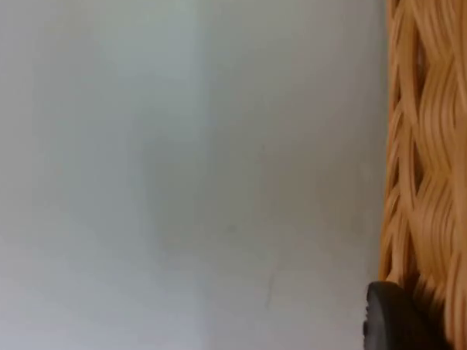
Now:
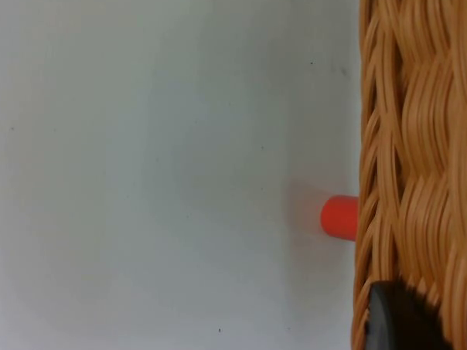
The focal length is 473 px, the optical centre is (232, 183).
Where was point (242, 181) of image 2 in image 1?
out of view
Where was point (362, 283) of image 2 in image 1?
on the gripper
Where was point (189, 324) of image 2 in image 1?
out of view
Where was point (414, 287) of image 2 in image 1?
on the gripper
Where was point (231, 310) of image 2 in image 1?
out of view
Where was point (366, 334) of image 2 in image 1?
on the gripper
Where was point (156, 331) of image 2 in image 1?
out of view
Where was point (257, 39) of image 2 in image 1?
out of view
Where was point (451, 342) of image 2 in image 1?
on the gripper
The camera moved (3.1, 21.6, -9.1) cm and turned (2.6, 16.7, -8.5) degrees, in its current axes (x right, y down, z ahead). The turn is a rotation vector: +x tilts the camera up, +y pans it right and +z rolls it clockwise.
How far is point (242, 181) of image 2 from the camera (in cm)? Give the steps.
In image 1: out of view, so can't triangulate
Depth ≈ 29.3 cm
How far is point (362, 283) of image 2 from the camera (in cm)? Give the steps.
In image 1: it moves with the camera, so can't triangulate
Depth ≈ 12.1 cm
